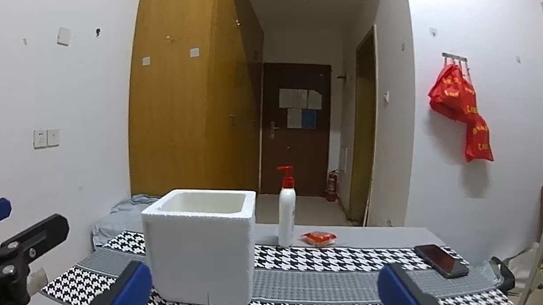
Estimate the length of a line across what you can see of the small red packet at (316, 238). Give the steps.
True size ≈ 8.8 cm
Edges: (301, 237), (334, 241)
Size in pixels = √((334 − 301)² + (241 − 237)²) = 33 px
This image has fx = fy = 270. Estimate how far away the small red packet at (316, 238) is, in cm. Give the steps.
Distance = focal length × true size / size in pixels = 270 × 8.8 / 33 = 72.0 cm
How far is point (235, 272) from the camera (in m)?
0.41
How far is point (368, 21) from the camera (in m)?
2.21
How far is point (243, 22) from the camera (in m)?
2.42
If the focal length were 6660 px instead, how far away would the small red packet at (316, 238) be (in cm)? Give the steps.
Distance = focal length × true size / size in pixels = 6660 × 8.8 / 33 = 1776.0 cm
